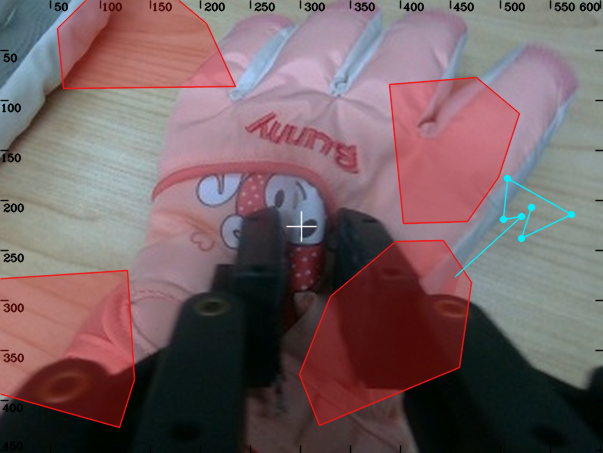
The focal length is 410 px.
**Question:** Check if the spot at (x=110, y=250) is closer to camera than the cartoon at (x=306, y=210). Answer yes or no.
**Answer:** no

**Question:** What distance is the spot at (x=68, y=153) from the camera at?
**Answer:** 14.2 cm

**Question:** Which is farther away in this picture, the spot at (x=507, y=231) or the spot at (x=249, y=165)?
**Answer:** the spot at (x=507, y=231)

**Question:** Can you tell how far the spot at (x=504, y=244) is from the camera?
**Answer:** 15.0 cm

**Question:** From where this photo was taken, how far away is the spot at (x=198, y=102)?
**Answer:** 12.1 cm

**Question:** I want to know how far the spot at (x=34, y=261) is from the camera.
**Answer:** 12.7 cm

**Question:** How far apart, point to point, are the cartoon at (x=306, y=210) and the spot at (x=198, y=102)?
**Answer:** 5.0 cm

